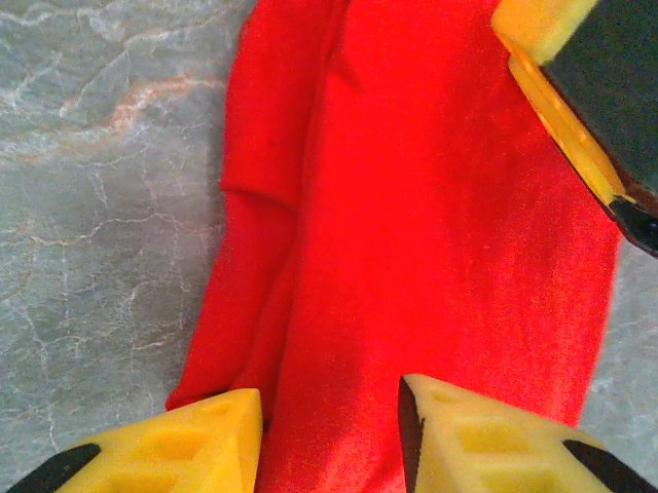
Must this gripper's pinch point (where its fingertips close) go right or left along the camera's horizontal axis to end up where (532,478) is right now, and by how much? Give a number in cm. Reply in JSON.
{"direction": "right", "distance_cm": 2.9}

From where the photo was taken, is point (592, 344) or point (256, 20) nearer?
point (256, 20)

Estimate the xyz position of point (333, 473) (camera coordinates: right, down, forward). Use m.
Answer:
(0.003, 0.078, 0.138)

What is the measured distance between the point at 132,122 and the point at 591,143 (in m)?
0.135

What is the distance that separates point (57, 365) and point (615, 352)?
31.7cm

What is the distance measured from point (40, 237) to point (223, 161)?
64 mm

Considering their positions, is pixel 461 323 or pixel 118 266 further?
pixel 461 323

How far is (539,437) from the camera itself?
0.210ft

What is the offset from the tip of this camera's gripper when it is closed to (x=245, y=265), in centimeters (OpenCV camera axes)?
(-3.0, -2.8, 5.3)

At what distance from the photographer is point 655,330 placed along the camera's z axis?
0.290m

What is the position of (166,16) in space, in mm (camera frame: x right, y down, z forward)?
(-55, -80, 139)

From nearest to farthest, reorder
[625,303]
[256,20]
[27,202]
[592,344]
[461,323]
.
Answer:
[27,202], [256,20], [461,323], [592,344], [625,303]

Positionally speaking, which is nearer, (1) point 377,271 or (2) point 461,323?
(1) point 377,271

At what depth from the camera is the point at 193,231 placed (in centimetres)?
14.8

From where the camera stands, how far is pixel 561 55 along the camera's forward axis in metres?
0.086

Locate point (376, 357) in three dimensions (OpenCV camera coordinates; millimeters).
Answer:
(20, 42, 152)

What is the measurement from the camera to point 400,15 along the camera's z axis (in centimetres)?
15.7

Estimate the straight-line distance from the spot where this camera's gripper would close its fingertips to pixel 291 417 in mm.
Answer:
48

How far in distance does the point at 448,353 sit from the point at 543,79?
12.0cm

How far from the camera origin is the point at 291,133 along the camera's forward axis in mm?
150

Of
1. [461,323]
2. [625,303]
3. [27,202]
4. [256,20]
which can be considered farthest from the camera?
[625,303]

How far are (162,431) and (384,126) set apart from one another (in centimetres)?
13.0

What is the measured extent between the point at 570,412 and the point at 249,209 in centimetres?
20.7

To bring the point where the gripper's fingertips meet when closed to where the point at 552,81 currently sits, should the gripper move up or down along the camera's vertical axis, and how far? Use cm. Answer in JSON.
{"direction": "up", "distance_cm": 7.1}

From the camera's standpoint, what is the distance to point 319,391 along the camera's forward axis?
0.455ft

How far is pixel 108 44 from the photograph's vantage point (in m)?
0.132

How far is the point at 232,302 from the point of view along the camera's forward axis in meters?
0.145
